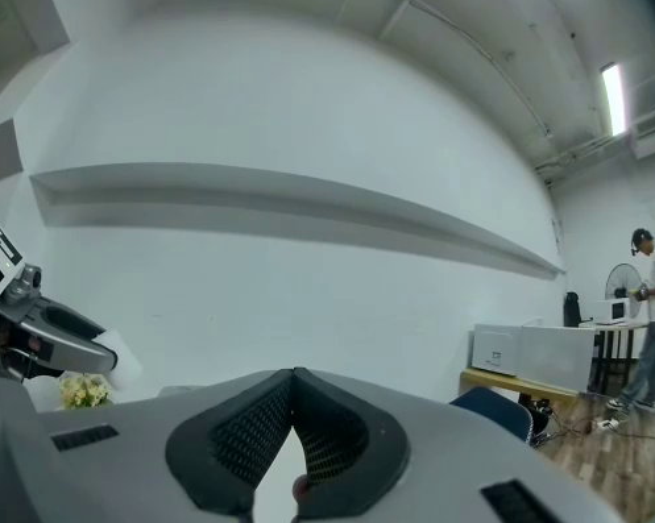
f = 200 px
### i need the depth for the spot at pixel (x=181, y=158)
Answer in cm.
43.2 cm

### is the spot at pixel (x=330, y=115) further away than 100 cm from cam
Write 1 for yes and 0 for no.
0

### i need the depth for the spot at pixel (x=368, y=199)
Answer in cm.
71.8 cm

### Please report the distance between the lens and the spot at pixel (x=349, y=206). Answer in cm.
77.6 cm

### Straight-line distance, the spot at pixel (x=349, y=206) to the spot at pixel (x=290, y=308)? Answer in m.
0.450 m

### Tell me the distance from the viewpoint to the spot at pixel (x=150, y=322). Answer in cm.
45.1 cm

